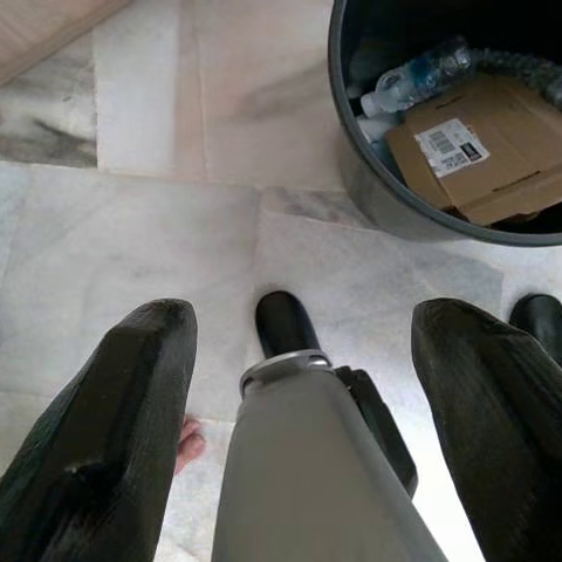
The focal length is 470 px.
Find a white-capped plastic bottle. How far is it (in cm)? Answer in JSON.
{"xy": [443, 67], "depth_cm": 54.0}
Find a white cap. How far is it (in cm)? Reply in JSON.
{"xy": [369, 104], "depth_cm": 61.4}
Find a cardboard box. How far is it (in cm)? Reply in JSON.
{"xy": [486, 151], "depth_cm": 45.7}
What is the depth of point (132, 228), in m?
0.659
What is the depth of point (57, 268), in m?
0.665
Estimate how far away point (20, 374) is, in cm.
66.1
